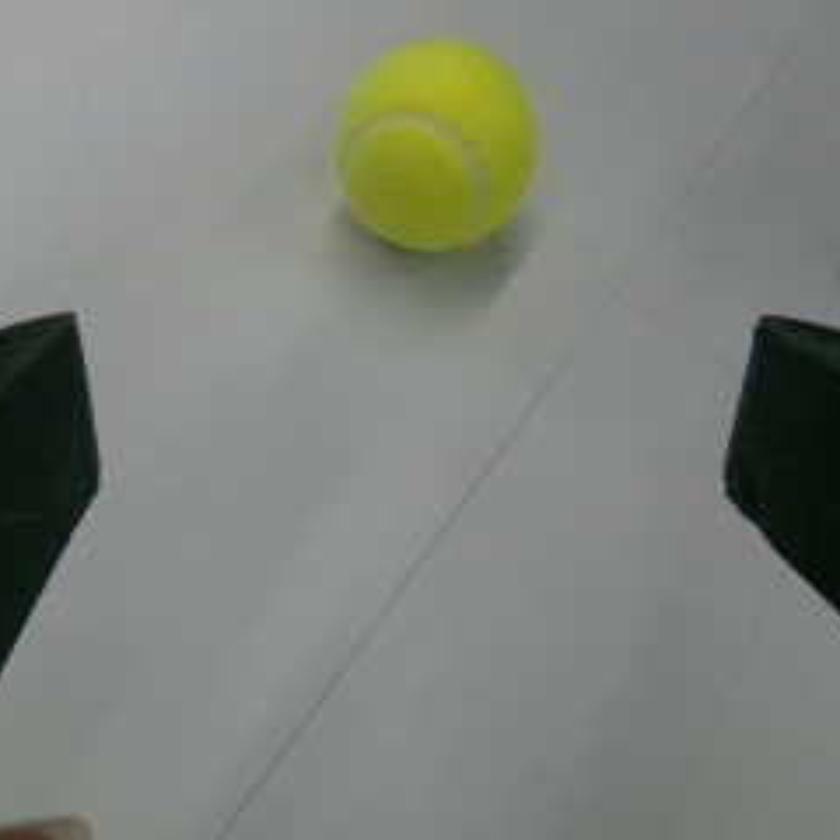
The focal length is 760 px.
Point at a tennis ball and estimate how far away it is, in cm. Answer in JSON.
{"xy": [435, 145], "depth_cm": 22.4}
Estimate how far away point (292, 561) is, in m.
0.22
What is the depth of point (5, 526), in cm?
7.9
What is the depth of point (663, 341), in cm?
26.9
